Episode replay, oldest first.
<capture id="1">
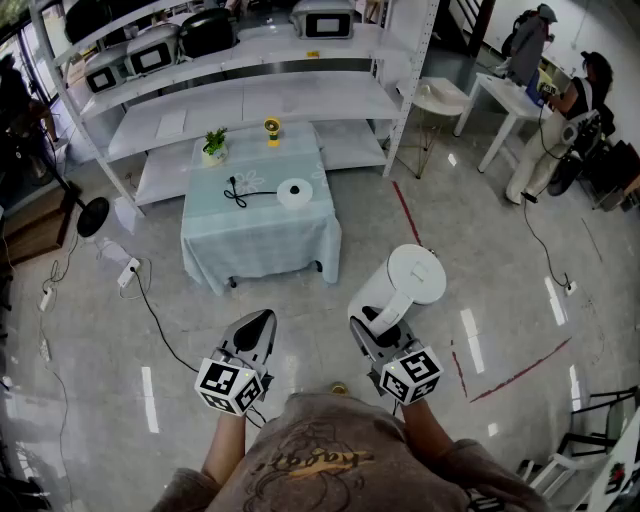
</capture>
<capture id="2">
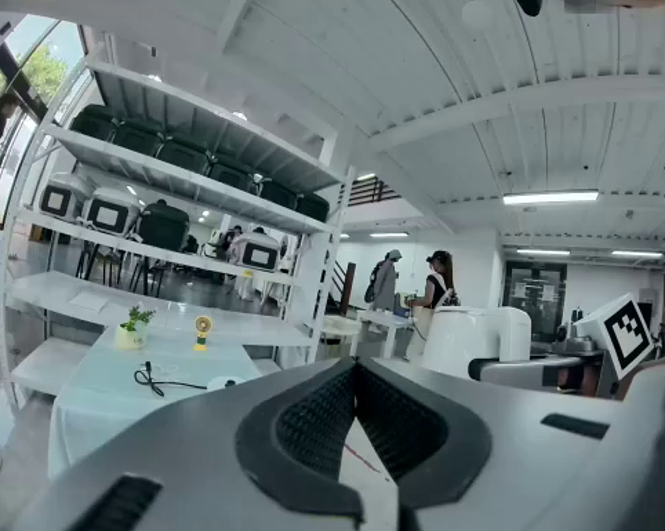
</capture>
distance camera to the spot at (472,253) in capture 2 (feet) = 13.3
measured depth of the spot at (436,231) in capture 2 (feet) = 15.5
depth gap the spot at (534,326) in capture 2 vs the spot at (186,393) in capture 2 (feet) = 12.0
